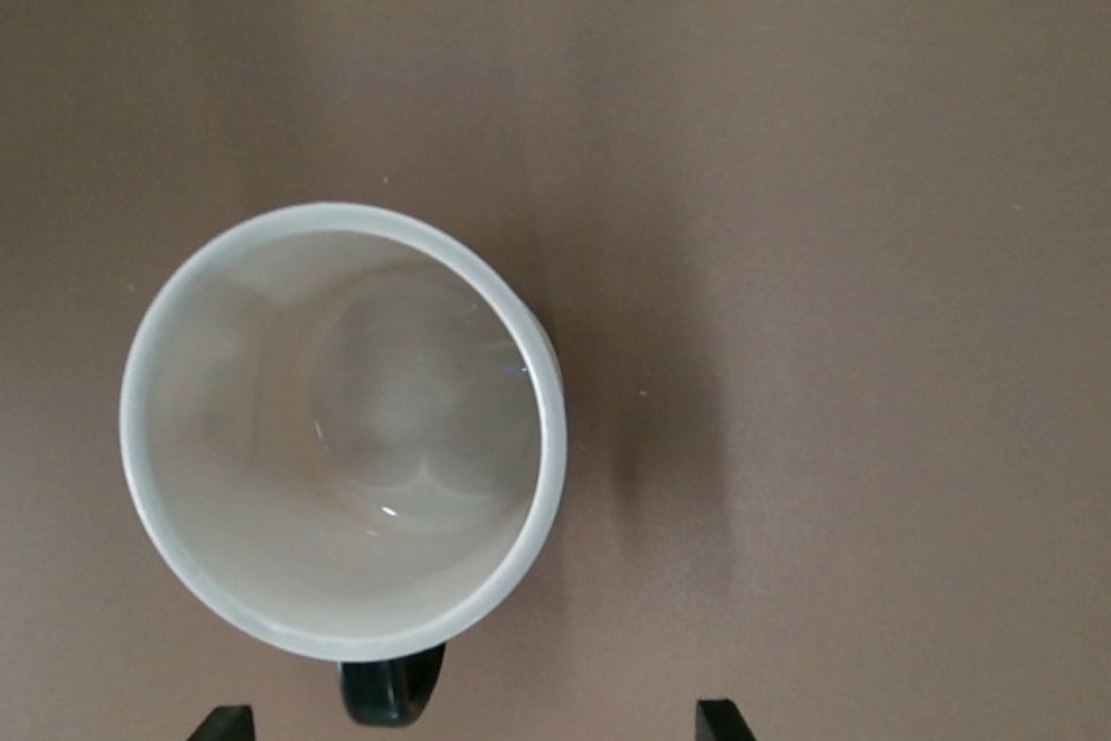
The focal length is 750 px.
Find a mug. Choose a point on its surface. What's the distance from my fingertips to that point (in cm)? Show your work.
Where the fingertips would meet: pixel (478, 712), depth ≈ 16.4 cm
Mug: pixel (344, 429), depth ≈ 24.2 cm
Ahead = object depth - fingertip depth = 24.2 - 16.4 = 7.8 cm
Right of the fingertips ≈ -4.9 cm
Down from the fingertips ≈ -6.4 cm
Straight-line distance = √(ahead² + right² + down²) = √(7.8² + (-4.9)² + (-6.4)²) = 11.2 cm
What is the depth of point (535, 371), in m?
0.173
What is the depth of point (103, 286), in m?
0.242
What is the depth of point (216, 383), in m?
0.192
